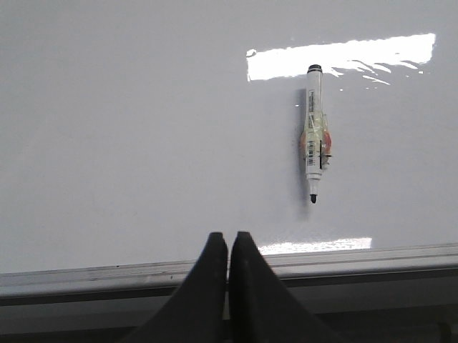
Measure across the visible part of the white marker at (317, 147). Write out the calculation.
Real size ≈ 13.0 cm
Endpoints: (317, 65), (317, 194)
Apparent size = 194 − 65 = 129 px
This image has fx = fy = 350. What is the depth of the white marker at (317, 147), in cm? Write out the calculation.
Depth = focal length × real size ÷ apparent size = 350 × 13.0 ÷ 129 = 35.3 cm
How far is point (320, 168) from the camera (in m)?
0.318
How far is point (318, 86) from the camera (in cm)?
34.7
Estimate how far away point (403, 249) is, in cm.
31.8
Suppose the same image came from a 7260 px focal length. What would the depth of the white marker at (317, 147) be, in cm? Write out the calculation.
Depth = focal length × real size ÷ apparent size = 7260 × 13.0 ÷ 129 = 731.6 cm
